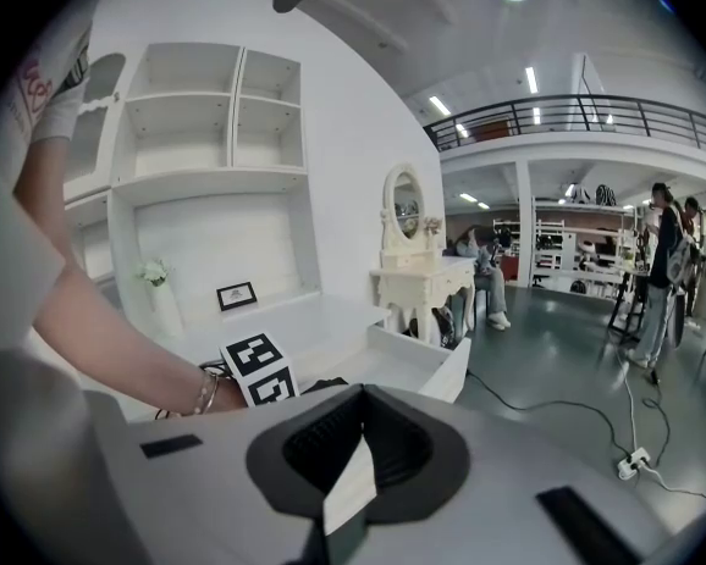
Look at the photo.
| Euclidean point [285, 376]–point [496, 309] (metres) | 1.997 |
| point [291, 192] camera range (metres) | 0.831 |
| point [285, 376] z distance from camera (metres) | 0.193 |
